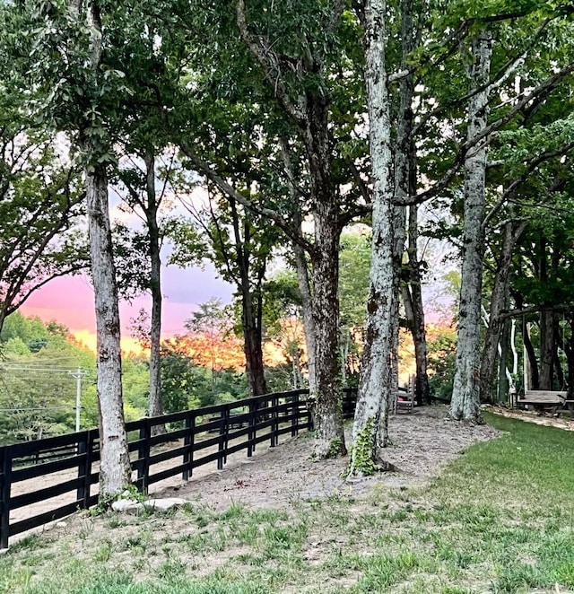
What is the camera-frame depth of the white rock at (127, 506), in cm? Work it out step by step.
Opposite edges: (111, 504), (143, 507)
Real size across the line of sight ~ 37.5 cm
Size in the image = sqrt((143 - 111)**2 + (507 - 504)**2) = 32 px
Focal length ~ 560 px
Depth = focal length * real size / size in the image = 560 * 37.5 / 32 = 656.2 cm
